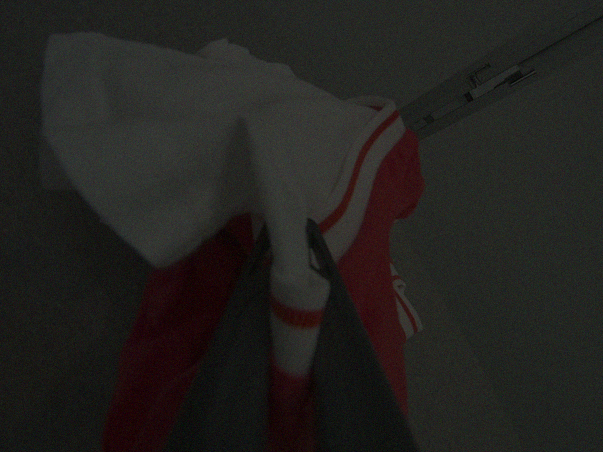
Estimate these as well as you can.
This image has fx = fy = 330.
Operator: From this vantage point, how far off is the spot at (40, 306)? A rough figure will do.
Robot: approx. 97 millimeters
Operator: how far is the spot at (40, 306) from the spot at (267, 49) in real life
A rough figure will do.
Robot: approx. 236 millimeters
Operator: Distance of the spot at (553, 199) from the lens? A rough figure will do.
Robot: approx. 478 millimeters
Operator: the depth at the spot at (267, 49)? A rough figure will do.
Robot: approx. 252 millimeters
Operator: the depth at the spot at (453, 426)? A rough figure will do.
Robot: approx. 213 millimeters
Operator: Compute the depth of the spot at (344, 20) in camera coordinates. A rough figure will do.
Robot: approx. 485 millimeters
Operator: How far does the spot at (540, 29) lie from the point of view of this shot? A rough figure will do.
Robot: approx. 393 millimeters
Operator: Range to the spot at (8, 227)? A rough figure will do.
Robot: approx. 98 millimeters
